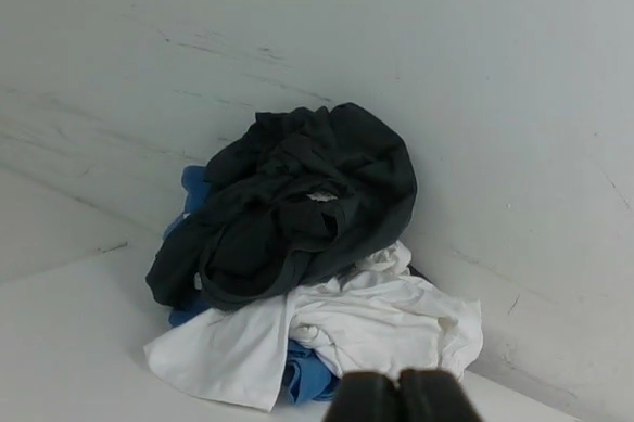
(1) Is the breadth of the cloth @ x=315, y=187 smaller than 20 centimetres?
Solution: Nope.
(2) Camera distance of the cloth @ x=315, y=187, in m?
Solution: 0.920 metres or so.
